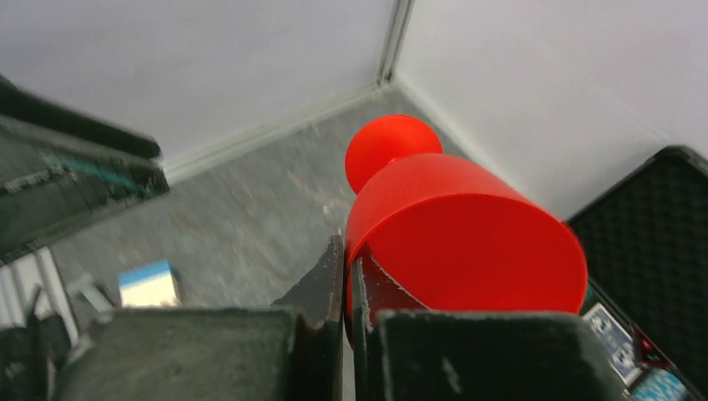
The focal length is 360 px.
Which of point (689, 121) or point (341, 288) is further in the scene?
point (689, 121)

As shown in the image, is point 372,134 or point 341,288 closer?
point 341,288

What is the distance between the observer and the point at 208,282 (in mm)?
527

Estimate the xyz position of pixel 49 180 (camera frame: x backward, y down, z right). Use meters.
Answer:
(-0.131, -0.008, -0.111)

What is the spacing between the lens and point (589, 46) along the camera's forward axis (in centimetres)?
50.2

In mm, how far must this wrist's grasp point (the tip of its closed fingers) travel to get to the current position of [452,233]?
47

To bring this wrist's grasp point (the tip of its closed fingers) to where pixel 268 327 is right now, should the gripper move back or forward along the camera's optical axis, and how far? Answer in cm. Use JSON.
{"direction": "back", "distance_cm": 11.6}

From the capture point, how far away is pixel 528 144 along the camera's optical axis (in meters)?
0.647

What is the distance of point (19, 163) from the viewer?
125 mm

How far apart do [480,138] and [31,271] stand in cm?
77.6

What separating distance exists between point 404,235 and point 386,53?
2.427 feet

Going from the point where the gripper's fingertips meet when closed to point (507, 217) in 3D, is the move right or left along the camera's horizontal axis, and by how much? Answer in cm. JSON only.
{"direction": "right", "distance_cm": 6.5}

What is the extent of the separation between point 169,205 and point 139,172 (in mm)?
484

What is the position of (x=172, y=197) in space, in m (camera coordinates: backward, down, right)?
(-0.592, -0.007, -0.296)

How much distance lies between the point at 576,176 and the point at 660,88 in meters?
0.176

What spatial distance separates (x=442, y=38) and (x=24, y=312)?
793 millimetres

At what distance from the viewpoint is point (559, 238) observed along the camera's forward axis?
127 millimetres

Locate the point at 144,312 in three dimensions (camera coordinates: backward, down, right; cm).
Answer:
(-3.4, 1.1, -2.0)

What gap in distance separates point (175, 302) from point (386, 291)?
1.591ft

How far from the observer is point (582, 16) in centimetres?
49.4

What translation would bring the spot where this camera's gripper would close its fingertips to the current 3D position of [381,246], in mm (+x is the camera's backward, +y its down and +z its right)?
(-12, 3, 15)

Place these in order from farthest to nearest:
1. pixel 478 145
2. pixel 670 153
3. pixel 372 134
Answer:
pixel 478 145 > pixel 670 153 > pixel 372 134

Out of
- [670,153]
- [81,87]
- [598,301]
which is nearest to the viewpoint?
[670,153]

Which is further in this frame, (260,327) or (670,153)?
(670,153)

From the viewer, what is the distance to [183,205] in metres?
0.588

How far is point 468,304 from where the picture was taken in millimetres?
160

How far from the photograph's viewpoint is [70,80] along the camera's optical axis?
474 mm
